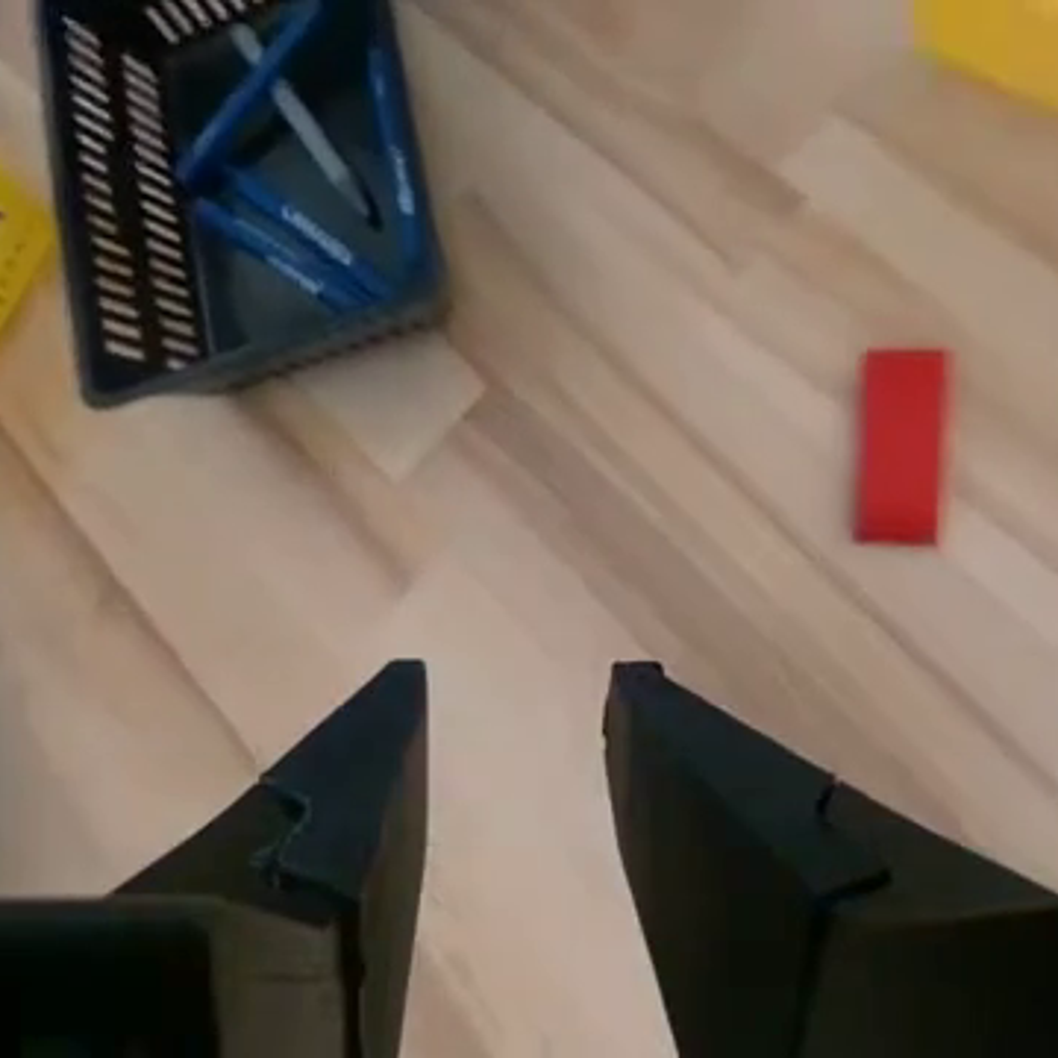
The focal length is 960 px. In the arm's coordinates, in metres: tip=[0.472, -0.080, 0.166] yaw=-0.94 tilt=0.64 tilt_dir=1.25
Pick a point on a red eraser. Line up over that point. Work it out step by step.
Red eraser: pixel (903, 371)
Spot straight below the gripper: (712, 687)
Offset right in the image ≈ 0.052 m
Offset up in the image ≈ 0.080 m
Image right, in the arm's axes = (cos(yaw), sin(yaw)) = (cos(-0.94), sin(-0.94)) = (0.590, -0.808)
Image up, in the arm's axes = (-sin(yaw), cos(yaw)) = (0.808, 0.590)
Move = offset right × image right + offset up × image up = 0.052 × (0.590, -0.808) + 0.080 × (0.808, 0.590) = (0.095, 0.005) m
Goal = tip + move = (0.472, -0.080) + (0.095, 0.005) = (0.567, -0.075) m
Distance to move = √(0.095² + 0.005²) = 0.095 m
Already lined up (within 0.02 m)? 0.095 ≥ 0.02, so no
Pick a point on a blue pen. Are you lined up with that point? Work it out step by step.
Blue pen: pixel (245, 180)
Spot straight below the gripper: (712, 687)
Offset right in the image ≈ -0.140 m
Offset up in the image ≈ 0.166 m
Image right, in the arm's axes = (cos(yaw), sin(yaw)) = (cos(-0.94), sin(-0.94)) = (0.590, -0.808)
Image up, in the arm's axes = (-sin(yaw), cos(yaw)) = (0.808, 0.590)
Move = offset right × image right + offset up × image up = -0.140 × (0.590, -0.808) + 0.166 × (0.808, 0.590) = (0.052, 0.211) m
Goal = tip + move = (0.472, -0.080) + (0.052, 0.211) = (0.524, 0.131) m
Distance to move = √(0.052² + 0.211²) = 0.217 m
Lined up (within 0.02 m)? 0.217 ≥ 0.02, so no
